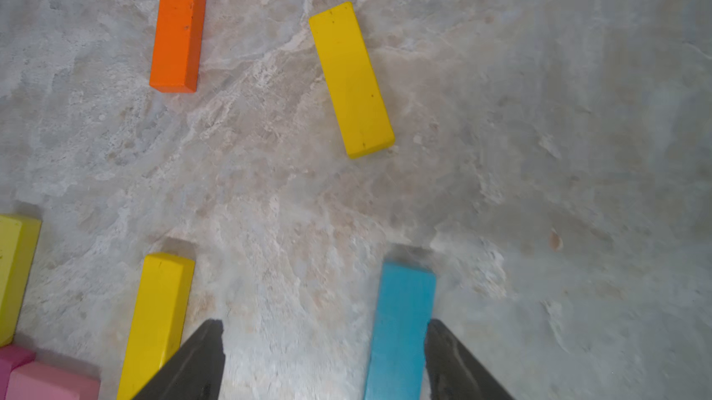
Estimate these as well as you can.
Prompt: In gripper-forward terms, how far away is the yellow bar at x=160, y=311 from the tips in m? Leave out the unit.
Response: 0.065

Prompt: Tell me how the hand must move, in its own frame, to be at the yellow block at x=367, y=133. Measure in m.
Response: 0.028 right, 0.029 up and 0.105 forward

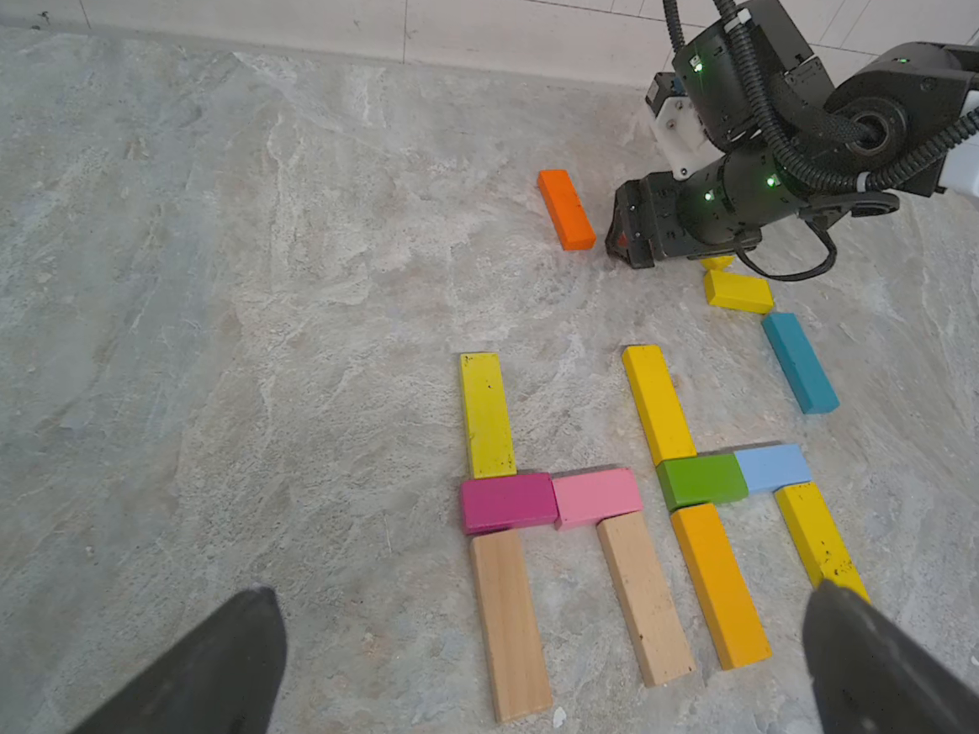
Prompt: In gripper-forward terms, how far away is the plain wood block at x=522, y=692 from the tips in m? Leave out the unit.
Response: 0.115

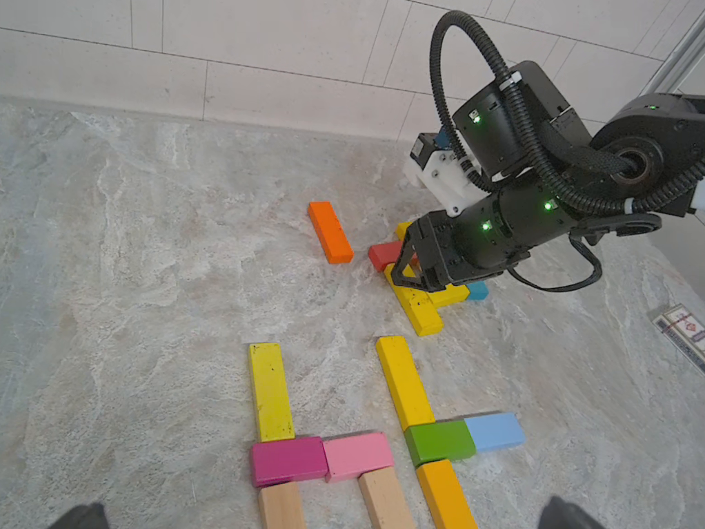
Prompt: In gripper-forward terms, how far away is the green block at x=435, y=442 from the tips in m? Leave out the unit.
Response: 0.238

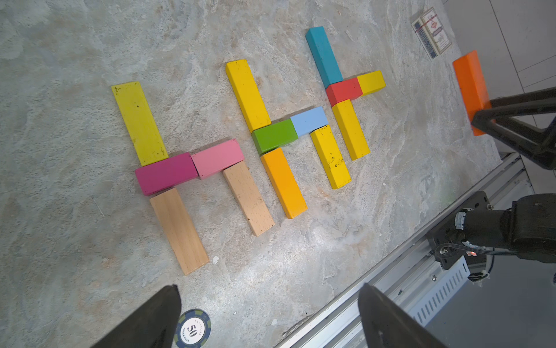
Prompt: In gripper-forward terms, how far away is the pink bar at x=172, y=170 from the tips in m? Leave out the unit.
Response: 0.144

